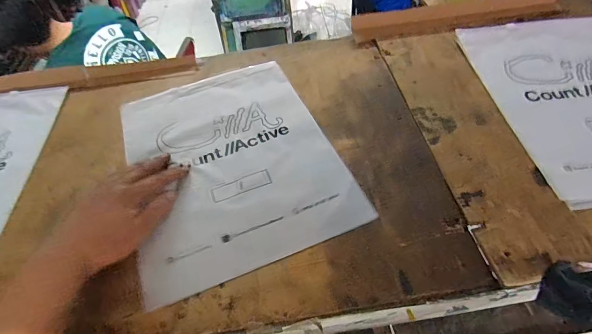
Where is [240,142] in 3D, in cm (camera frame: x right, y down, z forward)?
(-7.9, -3.4, 49.0)

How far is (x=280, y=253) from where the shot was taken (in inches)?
15.11

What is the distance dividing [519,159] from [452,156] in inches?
3.10

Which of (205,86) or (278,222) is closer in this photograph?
(278,222)

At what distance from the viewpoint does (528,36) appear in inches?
22.20

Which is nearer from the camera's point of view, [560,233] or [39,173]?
[560,233]

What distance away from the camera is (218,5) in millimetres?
2288

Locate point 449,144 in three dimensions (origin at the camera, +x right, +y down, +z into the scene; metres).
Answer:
(0.203, -0.029, 0.456)

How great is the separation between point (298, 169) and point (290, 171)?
0.033ft

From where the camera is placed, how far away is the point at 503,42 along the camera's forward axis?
0.582 metres

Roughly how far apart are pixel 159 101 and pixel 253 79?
0.512ft

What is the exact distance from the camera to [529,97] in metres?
0.506

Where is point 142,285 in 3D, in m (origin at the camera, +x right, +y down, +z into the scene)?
(-0.163, 0.125, 0.367)

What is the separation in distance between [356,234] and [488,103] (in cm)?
28.9

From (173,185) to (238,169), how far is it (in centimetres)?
8.5

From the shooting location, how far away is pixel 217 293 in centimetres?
36.1

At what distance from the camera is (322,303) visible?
34.5 cm

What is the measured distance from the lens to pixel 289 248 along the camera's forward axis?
38.6 cm

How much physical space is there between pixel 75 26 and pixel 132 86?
0.944 meters

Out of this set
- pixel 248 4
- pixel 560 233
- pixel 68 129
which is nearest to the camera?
pixel 560 233

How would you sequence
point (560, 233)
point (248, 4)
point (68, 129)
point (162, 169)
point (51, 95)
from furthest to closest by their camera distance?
point (248, 4)
point (51, 95)
point (68, 129)
point (162, 169)
point (560, 233)

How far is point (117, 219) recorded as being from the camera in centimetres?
40.4

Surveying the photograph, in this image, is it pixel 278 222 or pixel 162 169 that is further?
pixel 162 169
